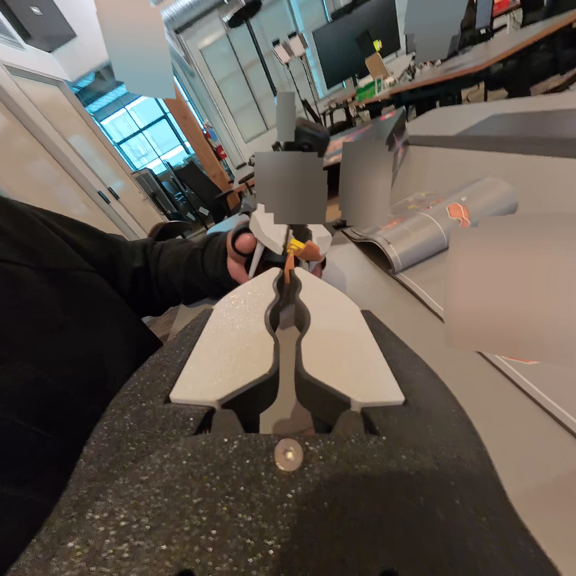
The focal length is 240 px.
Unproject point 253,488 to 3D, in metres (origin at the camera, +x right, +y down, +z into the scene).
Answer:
(-0.006, 0.037, 0.045)

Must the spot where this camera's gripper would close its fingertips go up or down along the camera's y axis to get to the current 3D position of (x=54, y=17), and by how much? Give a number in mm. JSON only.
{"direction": "up", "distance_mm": 3108}

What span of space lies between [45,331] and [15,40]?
4398 mm

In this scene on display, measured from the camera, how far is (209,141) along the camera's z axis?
263.0 centimetres

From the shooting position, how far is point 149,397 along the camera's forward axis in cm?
6.4

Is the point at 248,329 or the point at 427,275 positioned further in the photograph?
the point at 427,275

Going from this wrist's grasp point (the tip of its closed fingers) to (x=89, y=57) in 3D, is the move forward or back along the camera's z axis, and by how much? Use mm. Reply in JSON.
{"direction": "forward", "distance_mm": 2935}

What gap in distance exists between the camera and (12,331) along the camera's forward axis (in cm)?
20.6

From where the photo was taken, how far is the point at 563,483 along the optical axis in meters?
0.112

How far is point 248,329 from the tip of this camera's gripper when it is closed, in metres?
0.065

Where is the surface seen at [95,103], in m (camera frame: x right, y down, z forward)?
(-2.945, -2.817, 3.692)

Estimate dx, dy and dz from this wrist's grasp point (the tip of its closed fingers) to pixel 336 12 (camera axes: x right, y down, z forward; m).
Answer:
(0.841, -4.778, 4.050)

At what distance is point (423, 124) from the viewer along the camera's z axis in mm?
629

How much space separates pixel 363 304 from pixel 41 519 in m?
0.301

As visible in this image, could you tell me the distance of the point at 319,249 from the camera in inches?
6.37

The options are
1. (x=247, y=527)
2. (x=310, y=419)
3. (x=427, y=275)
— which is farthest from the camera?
(x=427, y=275)

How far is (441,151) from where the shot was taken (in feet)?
1.493

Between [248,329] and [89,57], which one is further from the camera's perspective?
[89,57]

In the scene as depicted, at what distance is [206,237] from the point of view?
37.7 centimetres

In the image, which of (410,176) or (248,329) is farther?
(410,176)

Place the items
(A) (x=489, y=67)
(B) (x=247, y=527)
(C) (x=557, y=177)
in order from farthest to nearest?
(A) (x=489, y=67)
(C) (x=557, y=177)
(B) (x=247, y=527)

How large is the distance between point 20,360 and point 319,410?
26.7cm

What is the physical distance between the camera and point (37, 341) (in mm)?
218

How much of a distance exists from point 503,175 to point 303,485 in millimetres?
426

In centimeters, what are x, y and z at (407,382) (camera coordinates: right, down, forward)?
(3.4, 2.7, 6.9)

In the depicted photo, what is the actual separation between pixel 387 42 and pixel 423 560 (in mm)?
6280

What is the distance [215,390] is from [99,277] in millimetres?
350
